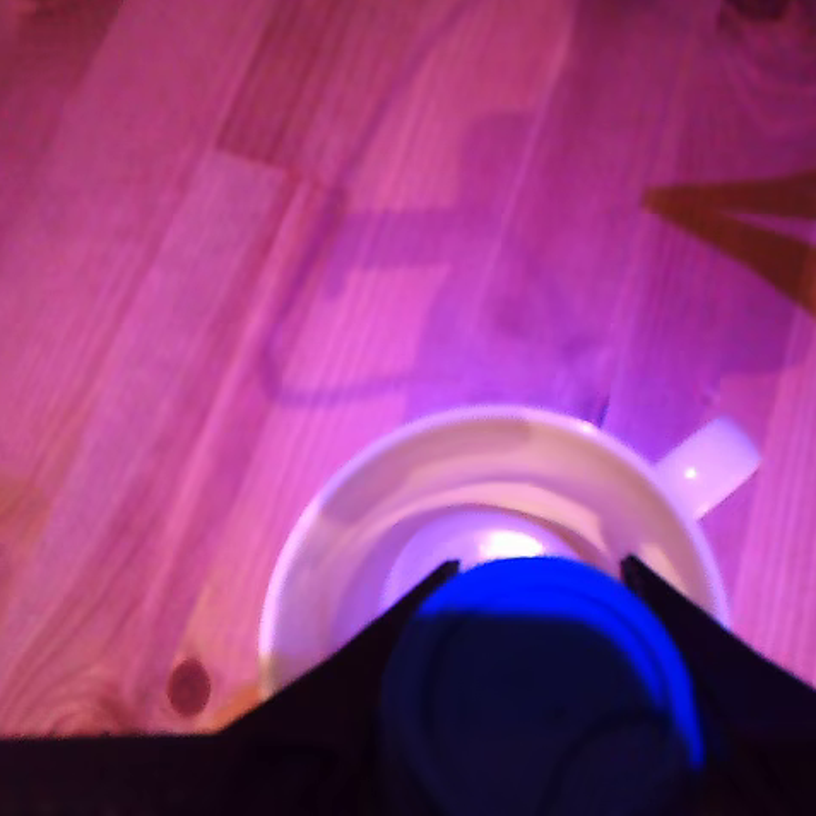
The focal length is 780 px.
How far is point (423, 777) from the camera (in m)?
0.073
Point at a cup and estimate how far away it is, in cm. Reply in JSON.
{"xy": [479, 483], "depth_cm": 16.3}
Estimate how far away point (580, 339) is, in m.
0.230
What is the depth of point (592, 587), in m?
0.084
